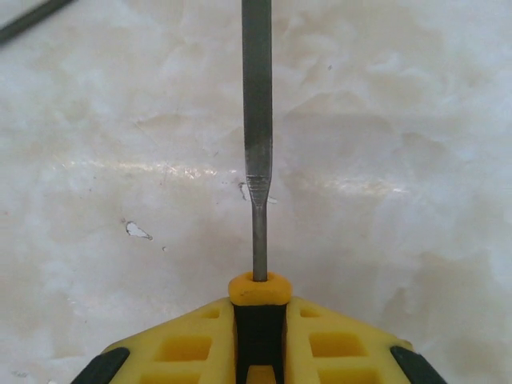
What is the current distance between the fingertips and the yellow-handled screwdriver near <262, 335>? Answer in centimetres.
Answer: The fingertips are 1.0 centimetres from the yellow-handled screwdriver near <262, 335>.
